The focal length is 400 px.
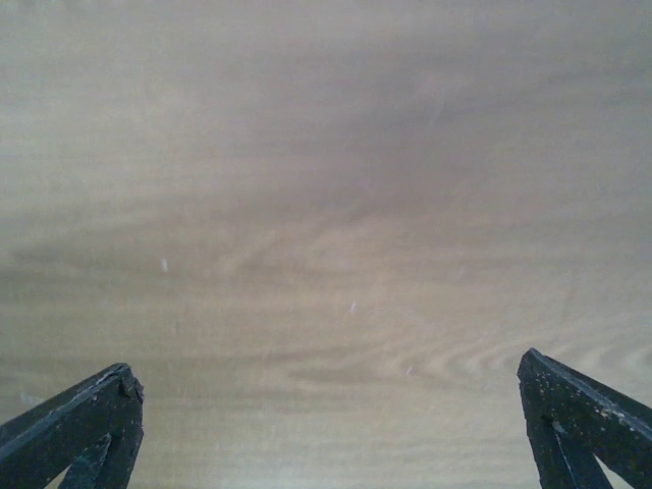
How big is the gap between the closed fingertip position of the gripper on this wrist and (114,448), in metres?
0.05

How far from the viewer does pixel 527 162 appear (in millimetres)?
218

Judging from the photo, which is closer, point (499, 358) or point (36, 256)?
point (499, 358)

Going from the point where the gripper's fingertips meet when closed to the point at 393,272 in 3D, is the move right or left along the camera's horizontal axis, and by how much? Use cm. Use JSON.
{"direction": "right", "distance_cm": 3.5}

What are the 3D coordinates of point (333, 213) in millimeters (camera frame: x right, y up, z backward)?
(3, 18, -220)

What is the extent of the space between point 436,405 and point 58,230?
9.11 inches

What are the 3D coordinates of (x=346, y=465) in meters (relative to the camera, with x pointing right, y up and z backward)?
(0.010, -0.109, -0.198)

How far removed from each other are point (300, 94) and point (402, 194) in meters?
0.09

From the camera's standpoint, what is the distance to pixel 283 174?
0.23m

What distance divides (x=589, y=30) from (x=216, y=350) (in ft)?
0.91

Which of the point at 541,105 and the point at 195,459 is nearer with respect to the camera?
the point at 195,459

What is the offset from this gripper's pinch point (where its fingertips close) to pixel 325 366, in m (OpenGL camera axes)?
(-0.002, -0.029, -0.111)

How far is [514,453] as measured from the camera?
19.3 cm

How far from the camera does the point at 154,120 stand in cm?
23.7

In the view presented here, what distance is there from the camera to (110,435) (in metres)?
0.08

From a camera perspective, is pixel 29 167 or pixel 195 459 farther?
pixel 29 167

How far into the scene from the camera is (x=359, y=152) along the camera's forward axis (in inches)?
8.87

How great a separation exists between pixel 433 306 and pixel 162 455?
0.16m

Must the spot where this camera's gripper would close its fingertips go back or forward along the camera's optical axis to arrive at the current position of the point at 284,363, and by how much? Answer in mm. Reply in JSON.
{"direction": "forward", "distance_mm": 113}

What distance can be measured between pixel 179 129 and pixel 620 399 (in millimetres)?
237

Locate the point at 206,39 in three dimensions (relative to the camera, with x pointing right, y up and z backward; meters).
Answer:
(-0.075, 0.128, -0.245)

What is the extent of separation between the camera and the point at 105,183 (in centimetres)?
23.3

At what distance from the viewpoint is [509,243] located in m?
0.21

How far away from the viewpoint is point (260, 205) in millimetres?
224

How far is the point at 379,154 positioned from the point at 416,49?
0.07 metres
